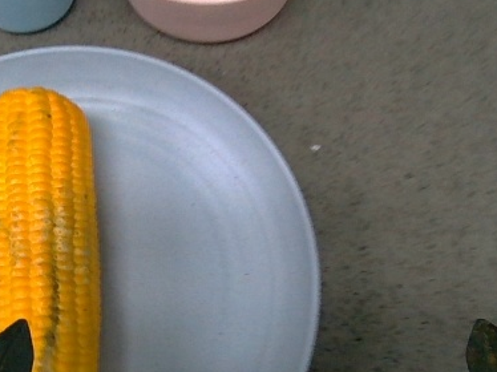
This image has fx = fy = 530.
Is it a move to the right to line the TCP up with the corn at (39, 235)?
No.
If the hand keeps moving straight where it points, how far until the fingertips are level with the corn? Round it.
9 cm.
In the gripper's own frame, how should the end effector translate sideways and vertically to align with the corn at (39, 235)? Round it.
Left 7 cm, down 4 cm.
